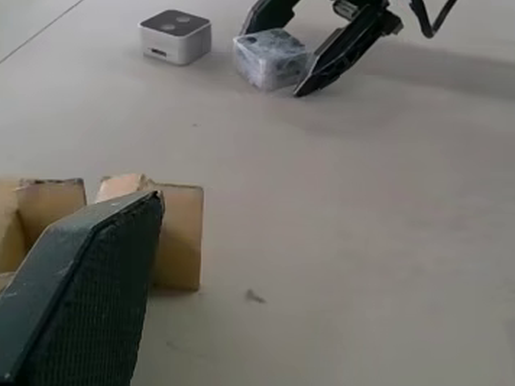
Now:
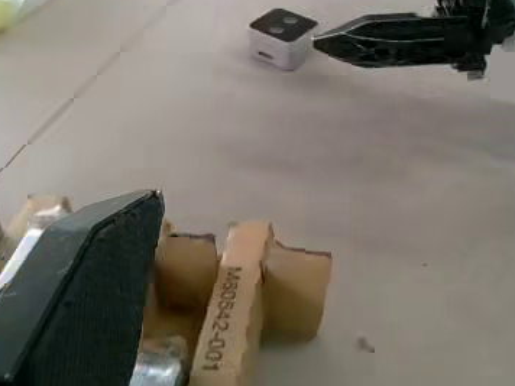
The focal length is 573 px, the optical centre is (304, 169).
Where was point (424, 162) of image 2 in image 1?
[314, 134]
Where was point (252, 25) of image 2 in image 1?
[143, 23]
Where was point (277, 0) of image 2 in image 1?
[171, 4]
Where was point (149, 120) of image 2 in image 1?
[35, 112]
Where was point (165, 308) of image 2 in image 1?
hidden
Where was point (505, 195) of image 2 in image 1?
[392, 157]
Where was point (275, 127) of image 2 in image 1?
[166, 112]
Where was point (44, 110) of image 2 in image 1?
out of view
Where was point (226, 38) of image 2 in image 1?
[119, 40]
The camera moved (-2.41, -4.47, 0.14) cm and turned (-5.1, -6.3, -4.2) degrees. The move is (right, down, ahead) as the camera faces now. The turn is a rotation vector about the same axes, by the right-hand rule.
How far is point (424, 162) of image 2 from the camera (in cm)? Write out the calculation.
In image 1: (314, 134)
Lens distortion: small
Without the rotation = (314, 134) rotated by (5.1, 6.3, 4.2) degrees = (382, 85)
Disparity in y = 85 − 162 = -77 px
Pixels from centre = 85 − 169 = -84 px
Depth = (focal length × move down − pixels from centre × move ahead) / disparity = (573 × (-4.47) − (-84) × 0.14) / (-77) = (-2561.31 − (-11.76)) / (-77) = -2549.55 / (-77) = 33.1 cm
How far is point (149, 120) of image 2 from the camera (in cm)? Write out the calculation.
In image 1: (35, 112)
Lens distortion: small
Without the rotation = (35, 112) rotated by (5.1, 6.3, 4.2) degrees = (112, 47)
Disparity in y = 47 − 120 = -73 px
Pixels from centre = 47 − 169 = -122 px
Depth = (focal length × move down − pixels from centre × move ahead) / disparity = (573 × (-4.47) − (-122) × 0.14) / (-73) = (-2561.31 − (-17.08)) / (-73) = -2544.23 / (-73) = 34.9 cm
